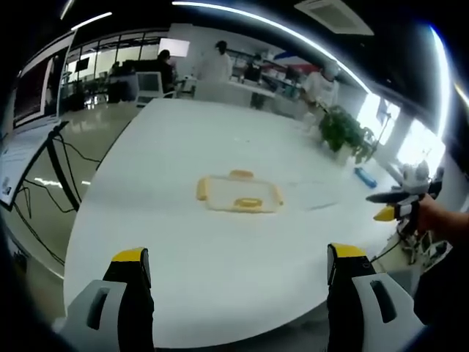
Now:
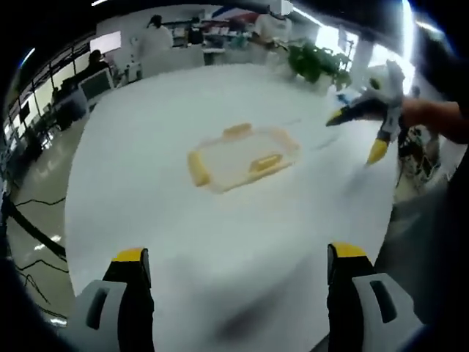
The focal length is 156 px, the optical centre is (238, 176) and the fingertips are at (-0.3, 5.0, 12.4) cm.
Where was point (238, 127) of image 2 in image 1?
[243, 172]
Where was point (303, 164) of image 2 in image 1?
[280, 216]
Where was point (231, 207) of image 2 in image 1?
[212, 221]
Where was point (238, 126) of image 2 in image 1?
[243, 171]
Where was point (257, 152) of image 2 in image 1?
[248, 194]
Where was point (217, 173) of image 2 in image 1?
[212, 197]
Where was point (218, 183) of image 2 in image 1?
[210, 203]
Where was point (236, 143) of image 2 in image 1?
[236, 182]
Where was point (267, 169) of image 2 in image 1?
[248, 208]
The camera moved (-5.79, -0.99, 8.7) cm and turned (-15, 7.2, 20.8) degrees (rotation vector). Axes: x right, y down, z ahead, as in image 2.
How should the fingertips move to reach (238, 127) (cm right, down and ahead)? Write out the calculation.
Same point in image 1: (243, 172)
Lens distortion: small
Corrected for the turn = (243, 172) rotated by (15, -7.2, -20.8) degrees = (214, 133)
Parallax in x = 214 - 238 = -24 px
Pixels from centre = 214 - 238 = -24 px
Depth = (focal length * move right - pixels from centre * move ahead) / parallax = (156 * (-5.79) - (-24) * 8.7) / (-24) = (-903.24 - (-208.8)) / (-24) = -694.44 / (-24) = 28.9 cm
Right of the camera: about -0.1 cm
Down from the camera: about -9.3 cm
Offset = (right, down, depth) - fingertips = (-0.1, -9.3, 28.9) - (-0.3, 5.0, 12.4) = (0.2, -14.3, 16.5) cm
Would the fingertips close on that exact spot? no
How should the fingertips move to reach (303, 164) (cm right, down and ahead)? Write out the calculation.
Same point in image 1: (280, 216)
Lens distortion: small
Corrected for the turn = (280, 216) rotated by (15, -7.2, -20.8) degrees = (263, 162)
Parallax in x = 263 - 303 = -40 px
Pixels from centre = 263 - 238 = 25 px
Depth = (focal length * move right - pixels from centre * move ahead) / parallax = (156 * (-5.79) - 25 * 8.7) / (-40) = (-903.24 - 217.5) / (-40) = -1120.74 / (-40) = 28.0 cm
Right of the camera: about 12.5 cm
Down from the camera: about -2.3 cm
Offset = (right, down, depth) - fingertips = (12.5, -2.3, 28.0) - (-0.3, 5.0, 12.4) = (12.8, -7.3, 15.6) cm
Would the fingertips close on that exact spot? no
